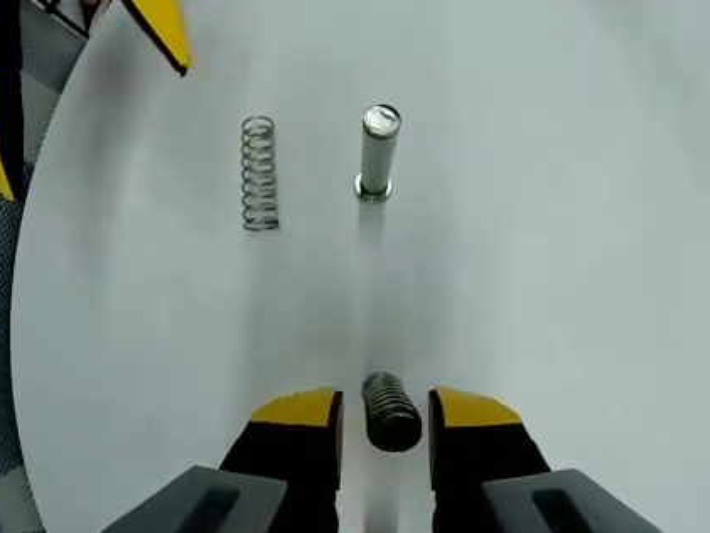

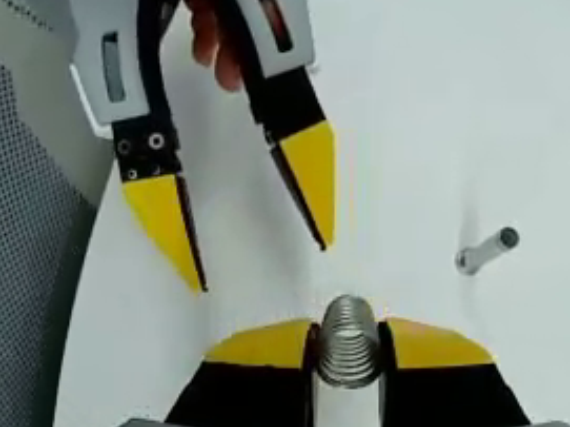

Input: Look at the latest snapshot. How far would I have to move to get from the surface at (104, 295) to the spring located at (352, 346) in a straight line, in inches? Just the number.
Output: 7.3
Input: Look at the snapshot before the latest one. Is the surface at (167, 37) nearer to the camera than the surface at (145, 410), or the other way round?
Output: surface at (167, 37)
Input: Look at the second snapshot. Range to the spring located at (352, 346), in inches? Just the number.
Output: 4.3
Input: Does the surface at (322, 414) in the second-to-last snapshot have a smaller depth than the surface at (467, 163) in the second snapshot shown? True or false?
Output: true
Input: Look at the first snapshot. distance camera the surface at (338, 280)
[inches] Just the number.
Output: 6.0
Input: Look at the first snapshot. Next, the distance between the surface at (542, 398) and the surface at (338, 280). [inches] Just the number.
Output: 4.3
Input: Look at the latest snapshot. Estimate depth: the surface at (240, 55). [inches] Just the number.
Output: 6.4
